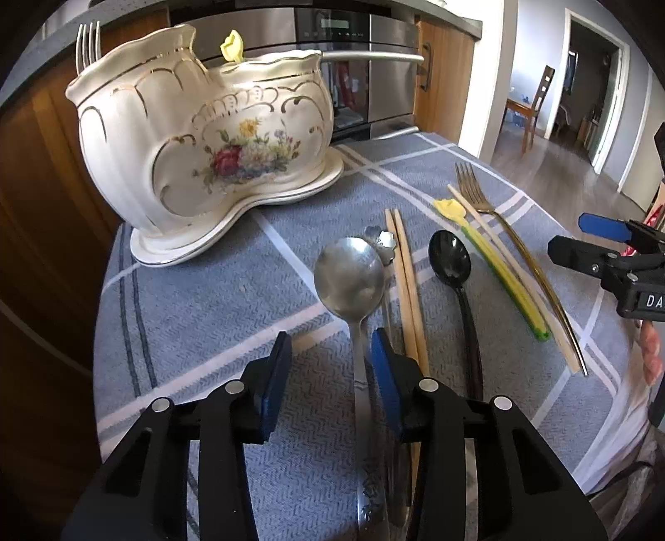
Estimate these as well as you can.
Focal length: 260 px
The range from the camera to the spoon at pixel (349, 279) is 14 cm.
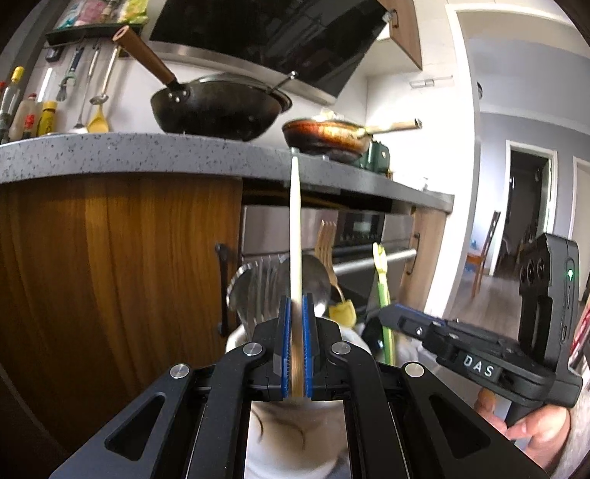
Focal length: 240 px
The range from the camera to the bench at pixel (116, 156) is 19 cm.
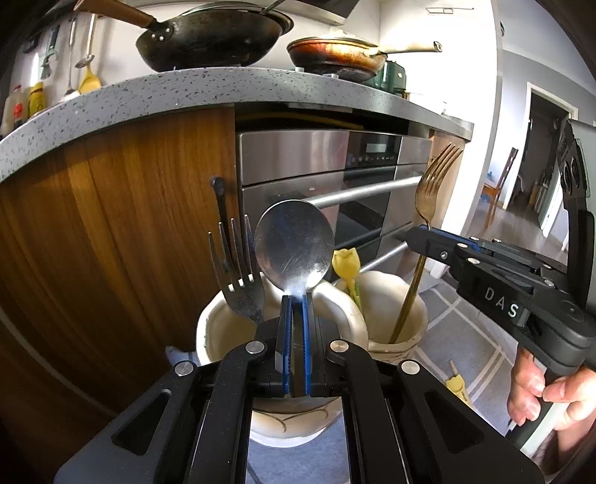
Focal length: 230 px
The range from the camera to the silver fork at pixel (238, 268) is 12 cm.
